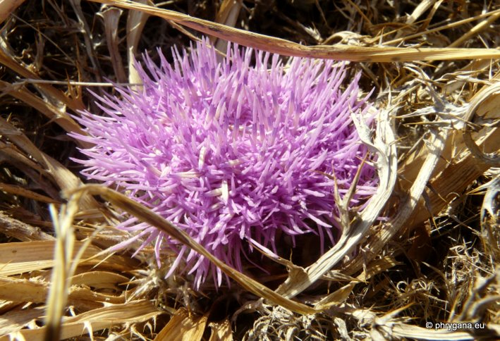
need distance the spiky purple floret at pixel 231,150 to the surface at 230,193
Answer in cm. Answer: 1.0
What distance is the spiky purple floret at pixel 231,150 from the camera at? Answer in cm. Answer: 14.8
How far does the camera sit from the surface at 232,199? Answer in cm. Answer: 14.6
